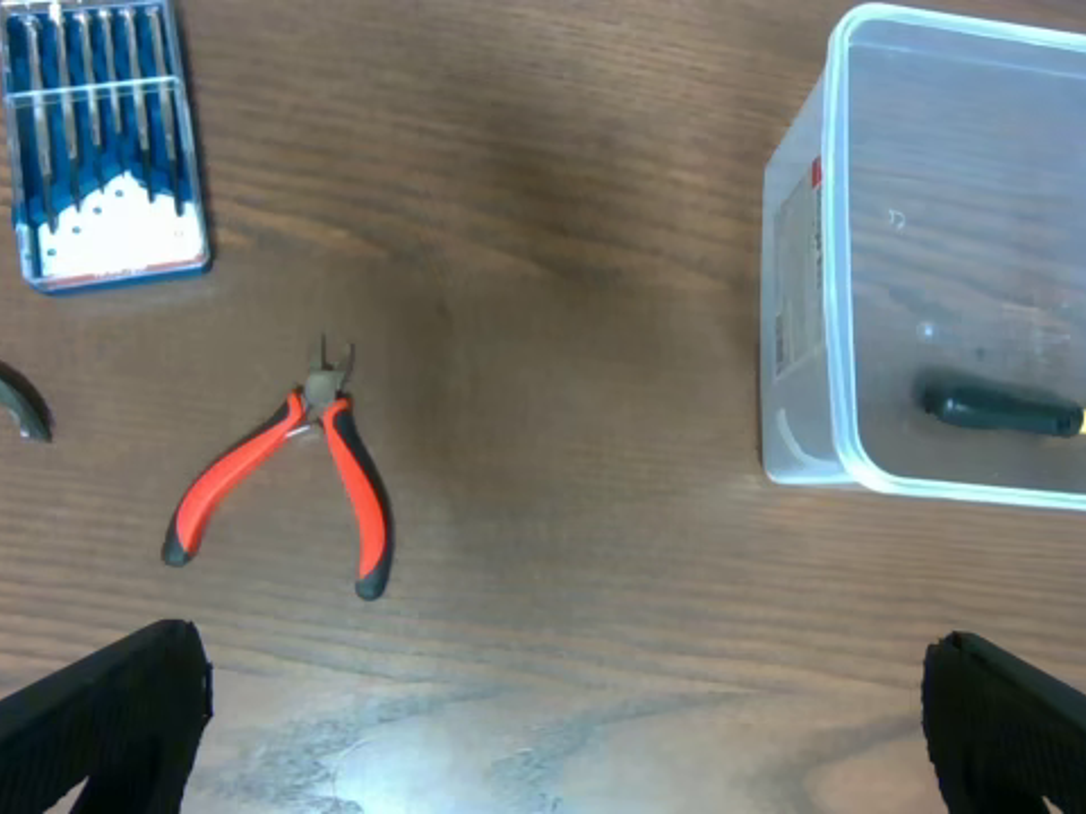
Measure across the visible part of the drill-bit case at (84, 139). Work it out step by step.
Actual size ≈ 7.4 cm
Opposite edges: (10, 150), (191, 125)
Size in the image = √((191 − 10)² + (150 − 125)²) = 183 px
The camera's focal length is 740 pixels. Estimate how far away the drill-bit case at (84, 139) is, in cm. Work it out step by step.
Distance from the camera = focal length × actual size ÷ size in the image = 740 × 7.4 ÷ 183 = 29.9 cm
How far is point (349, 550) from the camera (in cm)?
30.3
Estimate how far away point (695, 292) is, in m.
0.346
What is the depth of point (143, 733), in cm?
8.2
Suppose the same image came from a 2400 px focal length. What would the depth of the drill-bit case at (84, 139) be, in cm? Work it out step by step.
Distance from the camera = focal length × actual size ÷ size in the image = 2400 × 7.4 ÷ 183 = 97.0 cm
